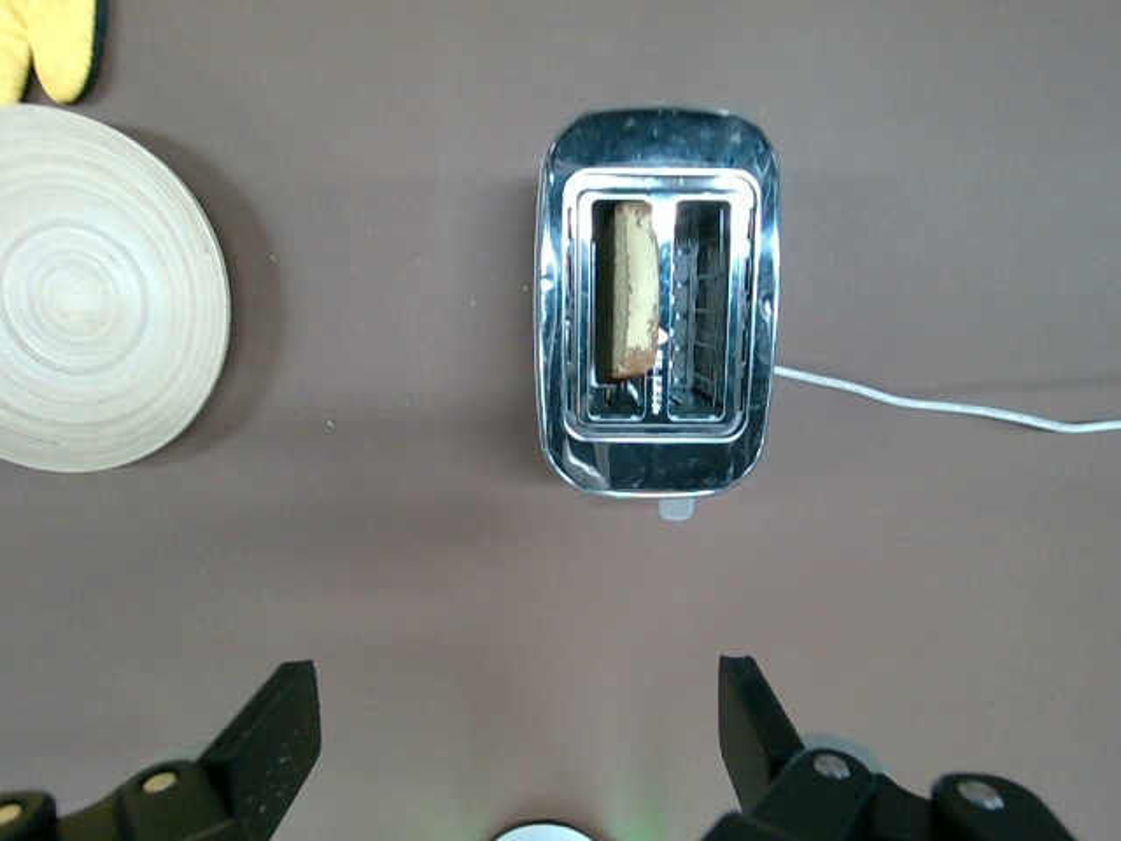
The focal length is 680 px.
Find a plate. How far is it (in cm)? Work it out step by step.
Position in the image: (114, 288)
Opposite edges: (114, 130), (114, 465)
Size in pixels = 465 - 130 = 335 px
True size ~ 28.2 cm
Depth = focal length * true size / size in pixels = 680 * 28.2 / 335 = 57.2 cm
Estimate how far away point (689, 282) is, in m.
0.541
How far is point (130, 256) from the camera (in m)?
0.580
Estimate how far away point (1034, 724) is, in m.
0.676
